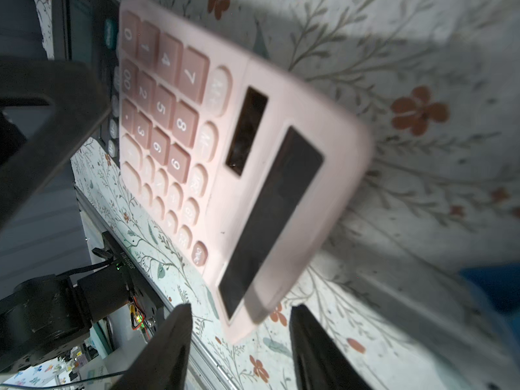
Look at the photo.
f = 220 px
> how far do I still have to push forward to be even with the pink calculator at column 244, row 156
approximately 1.9cm
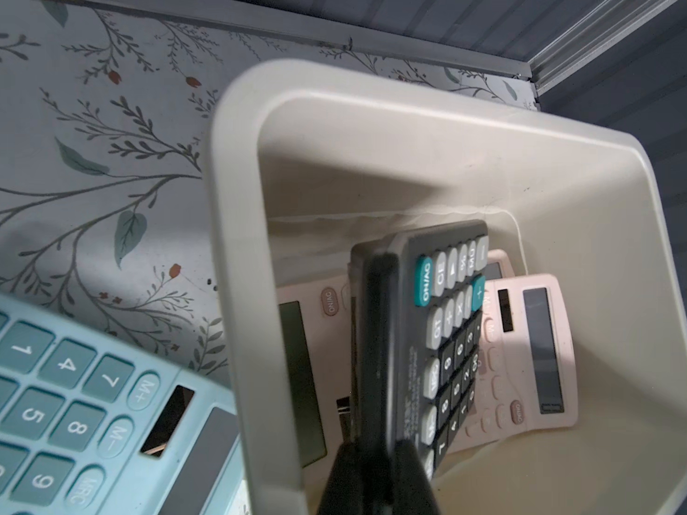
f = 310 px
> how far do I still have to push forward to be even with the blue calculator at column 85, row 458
approximately 3.1cm
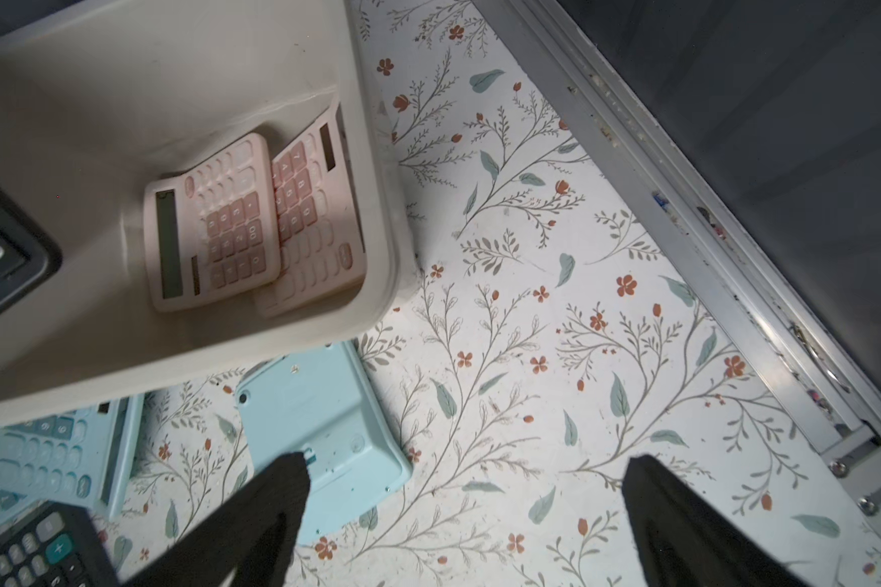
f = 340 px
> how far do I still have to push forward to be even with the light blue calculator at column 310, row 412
approximately 14.9cm
